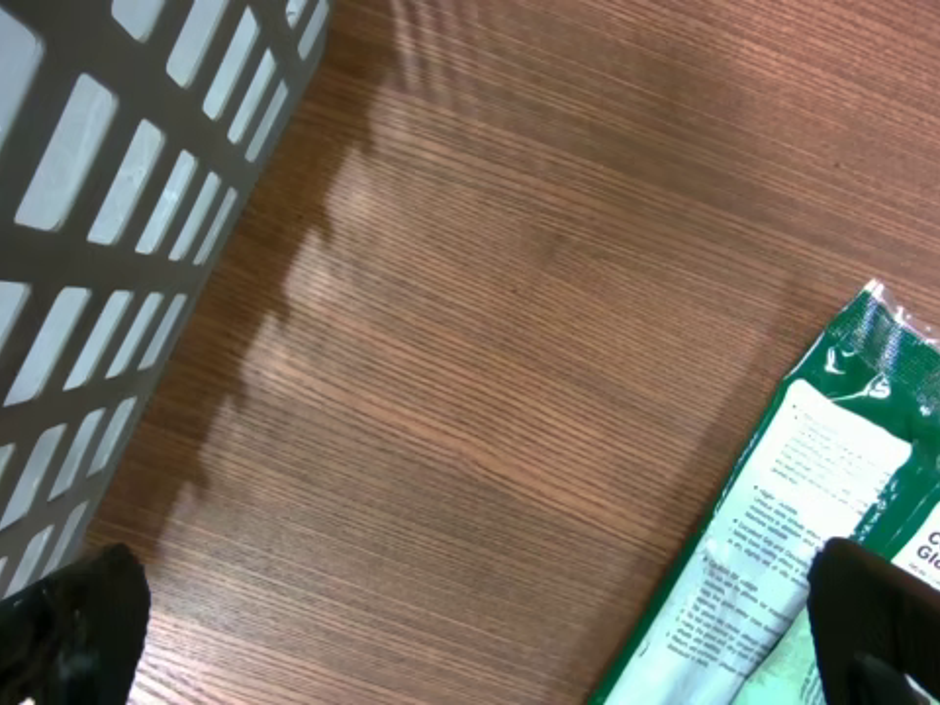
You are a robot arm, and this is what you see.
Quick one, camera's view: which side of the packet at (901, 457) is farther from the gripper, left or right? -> right
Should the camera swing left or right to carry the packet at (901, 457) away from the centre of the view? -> left
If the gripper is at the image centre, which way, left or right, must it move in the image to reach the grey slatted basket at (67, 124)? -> left
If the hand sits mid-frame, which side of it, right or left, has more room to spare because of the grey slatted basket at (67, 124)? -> right
